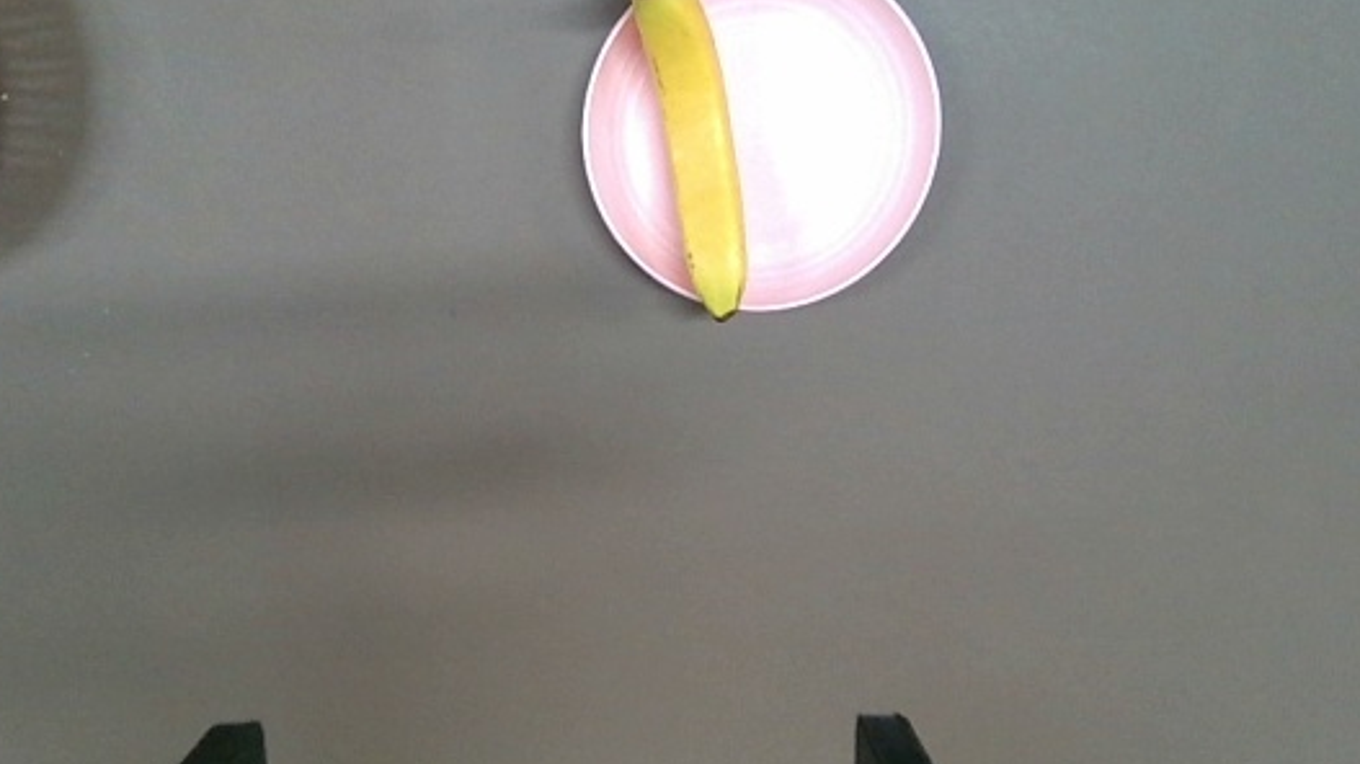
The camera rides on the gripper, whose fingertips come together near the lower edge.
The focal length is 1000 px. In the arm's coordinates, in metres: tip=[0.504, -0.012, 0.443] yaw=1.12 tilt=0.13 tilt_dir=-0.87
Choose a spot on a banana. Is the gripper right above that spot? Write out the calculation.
Banana: at (669, 16)
Where the gripper would land: (640, 299)
Error right in the picture ≈ 0.019 m
Error up in the picture ≈ 0.152 m
Picture right, in the arm's axes = (cos(yaw), sin(yaw)) = (cos(1.12), sin(1.12)) = (0.436, 0.900)
Picture up, in the arm's axes = (-sin(yaw), cos(yaw)) = (-0.900, 0.436)
Move = error right · picture right + error up · picture up = 0.019 · (0.436, 0.900) + 0.152 · (-0.900, 0.436) = (-0.129, 0.083) m
Target = tip + move = (0.504, -0.012) + (-0.129, 0.083) = (0.375, 0.071) m
Length of the move = √((-0.129)² + 0.083²) = 0.153 m
Lined up (within 0.02 m)? 0.153 ≥ 0.02, so no
